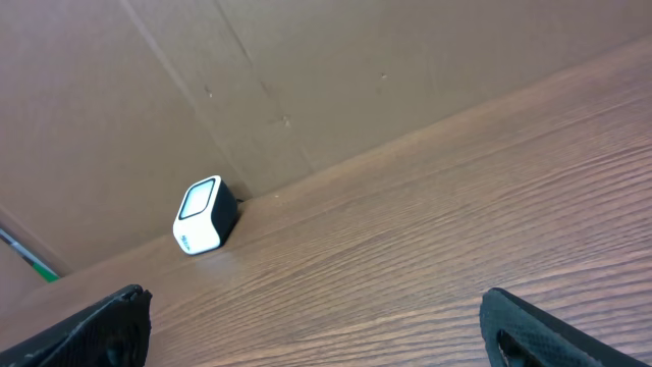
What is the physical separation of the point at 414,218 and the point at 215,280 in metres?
0.31

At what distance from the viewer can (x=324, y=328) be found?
324mm

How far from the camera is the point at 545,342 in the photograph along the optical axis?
0.07 m

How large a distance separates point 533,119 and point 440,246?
25.3 centimetres

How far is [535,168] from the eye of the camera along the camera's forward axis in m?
0.37

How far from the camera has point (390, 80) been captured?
55.7cm

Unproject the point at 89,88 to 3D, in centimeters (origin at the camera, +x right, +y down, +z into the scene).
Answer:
(-44.3, -17.8, 62.0)

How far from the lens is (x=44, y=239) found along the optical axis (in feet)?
2.83

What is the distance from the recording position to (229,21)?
1.755 feet

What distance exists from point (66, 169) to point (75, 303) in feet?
0.95

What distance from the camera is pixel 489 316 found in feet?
0.30

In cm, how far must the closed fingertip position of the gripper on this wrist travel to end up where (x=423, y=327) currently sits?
21.8

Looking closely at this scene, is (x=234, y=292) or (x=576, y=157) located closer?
(x=576, y=157)

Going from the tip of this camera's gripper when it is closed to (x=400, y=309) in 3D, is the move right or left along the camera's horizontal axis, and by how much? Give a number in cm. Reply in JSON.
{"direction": "right", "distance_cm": 7.2}

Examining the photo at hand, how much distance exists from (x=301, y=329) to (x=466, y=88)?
1.503ft

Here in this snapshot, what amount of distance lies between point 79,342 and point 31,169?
2.995 feet

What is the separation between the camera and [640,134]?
339 millimetres

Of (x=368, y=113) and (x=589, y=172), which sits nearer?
(x=589, y=172)

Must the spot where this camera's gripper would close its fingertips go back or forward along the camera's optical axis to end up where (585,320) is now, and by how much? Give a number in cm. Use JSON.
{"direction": "forward", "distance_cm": 12.9}

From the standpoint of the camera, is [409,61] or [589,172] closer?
[589,172]

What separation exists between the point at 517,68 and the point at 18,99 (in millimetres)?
924

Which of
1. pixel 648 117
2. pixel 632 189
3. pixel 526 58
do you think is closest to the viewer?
pixel 632 189

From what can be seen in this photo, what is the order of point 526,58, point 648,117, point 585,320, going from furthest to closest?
point 526,58 > point 648,117 > point 585,320

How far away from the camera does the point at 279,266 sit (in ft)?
1.47

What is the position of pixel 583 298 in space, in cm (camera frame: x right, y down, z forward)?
(18.8, 8.4, 23.6)

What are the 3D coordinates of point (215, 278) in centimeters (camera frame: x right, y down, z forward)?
(-16.4, 14.7, 50.3)

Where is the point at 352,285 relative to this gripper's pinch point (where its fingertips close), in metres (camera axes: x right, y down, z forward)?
(0.032, 0.077, 0.260)
